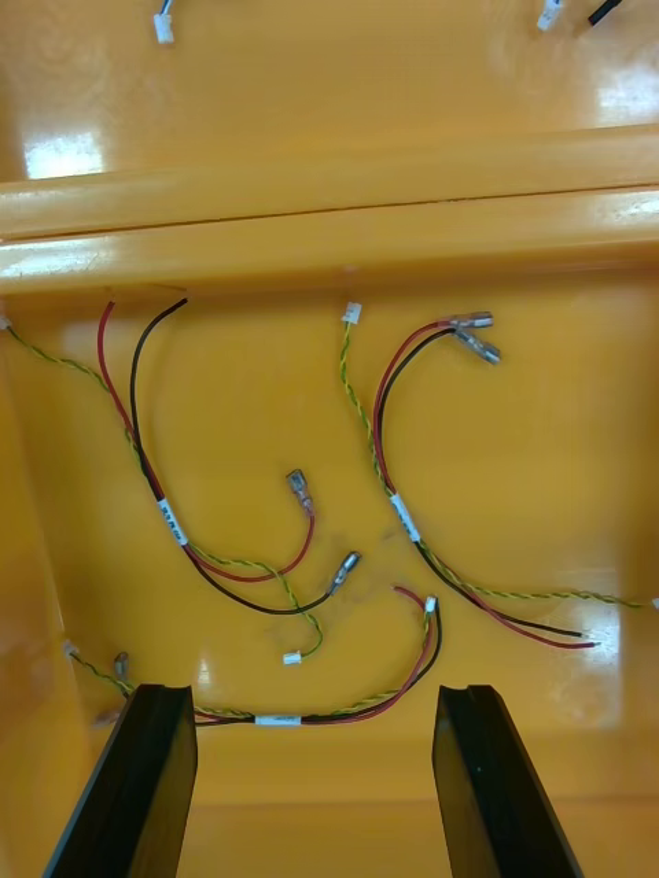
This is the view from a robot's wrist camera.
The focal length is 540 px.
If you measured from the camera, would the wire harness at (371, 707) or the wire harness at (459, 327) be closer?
the wire harness at (459, 327)
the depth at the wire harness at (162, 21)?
roughly 19.2 centimetres
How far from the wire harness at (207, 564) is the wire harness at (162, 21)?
roughly 21.6 centimetres
